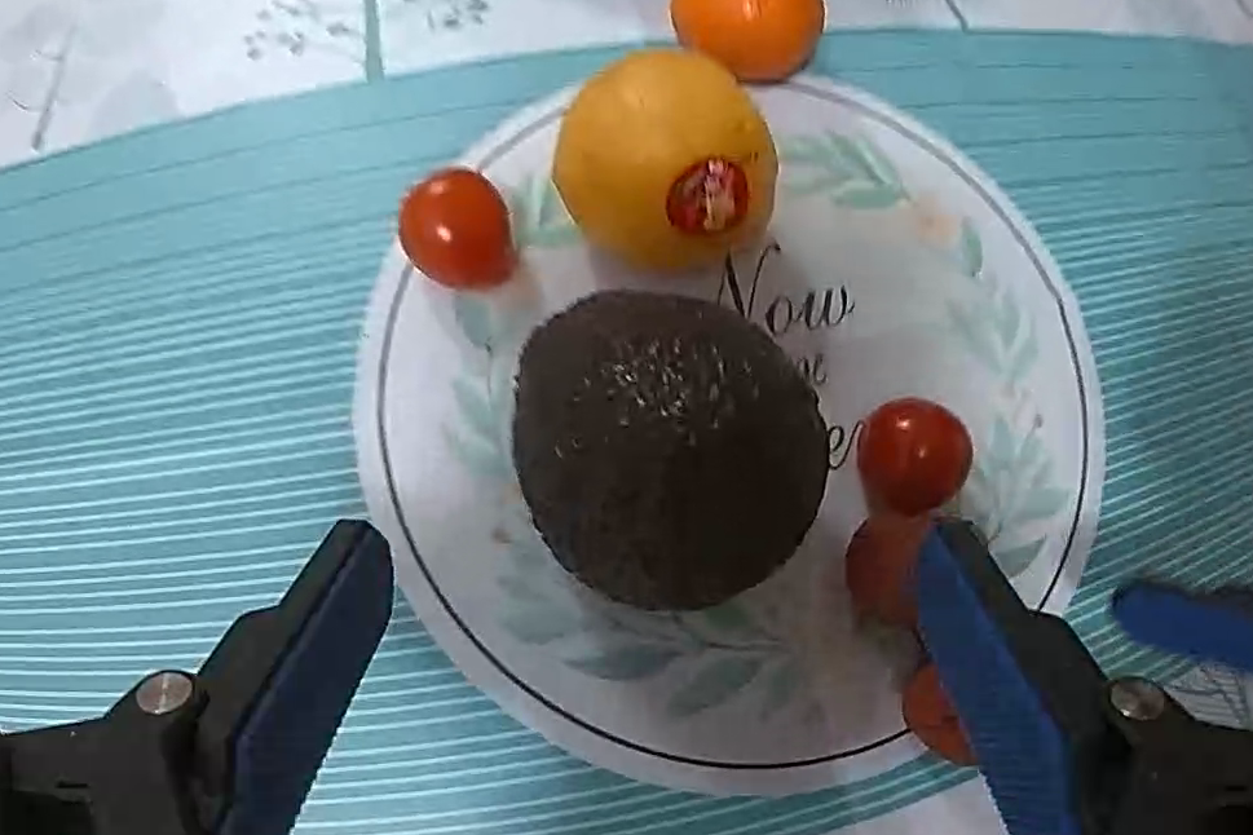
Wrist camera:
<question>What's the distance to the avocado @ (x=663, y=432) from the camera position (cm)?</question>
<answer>Around 13.5 cm.</answer>
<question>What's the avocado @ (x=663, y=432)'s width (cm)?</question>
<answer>My estimate is 6.0 cm.</answer>
